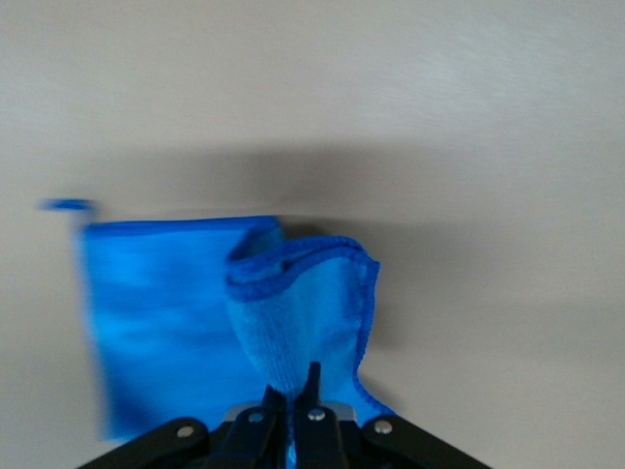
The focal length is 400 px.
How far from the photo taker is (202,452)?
0.352 ft

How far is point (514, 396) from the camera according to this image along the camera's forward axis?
21.2 cm

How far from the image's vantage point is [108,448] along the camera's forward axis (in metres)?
0.261

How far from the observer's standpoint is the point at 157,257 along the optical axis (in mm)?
190

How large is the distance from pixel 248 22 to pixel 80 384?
0.234m

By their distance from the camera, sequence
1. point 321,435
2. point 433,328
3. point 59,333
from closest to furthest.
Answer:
1. point 321,435
2. point 433,328
3. point 59,333

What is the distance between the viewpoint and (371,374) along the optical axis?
0.220 metres

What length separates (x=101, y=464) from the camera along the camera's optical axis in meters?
0.097

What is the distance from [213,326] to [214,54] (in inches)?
5.15

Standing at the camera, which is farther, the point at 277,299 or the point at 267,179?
the point at 267,179

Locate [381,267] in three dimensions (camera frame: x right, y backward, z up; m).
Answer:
(0.035, -0.203, -0.017)

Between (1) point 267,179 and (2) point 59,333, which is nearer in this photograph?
(1) point 267,179

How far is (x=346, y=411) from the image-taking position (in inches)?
5.20

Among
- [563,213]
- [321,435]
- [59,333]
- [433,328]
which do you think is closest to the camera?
[321,435]

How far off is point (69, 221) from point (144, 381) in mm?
97

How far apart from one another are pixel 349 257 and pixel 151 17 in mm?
145

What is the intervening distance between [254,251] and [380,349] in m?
0.089

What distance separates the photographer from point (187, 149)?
7.95 inches

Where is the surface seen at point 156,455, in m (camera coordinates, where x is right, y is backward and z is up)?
(-0.039, -0.100, -0.055)

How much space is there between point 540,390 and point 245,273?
0.572 feet

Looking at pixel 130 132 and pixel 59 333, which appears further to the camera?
pixel 59 333

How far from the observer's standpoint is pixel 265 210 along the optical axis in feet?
0.676

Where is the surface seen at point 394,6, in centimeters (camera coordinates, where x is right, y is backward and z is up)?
(3.6, -17.3, 9.9)
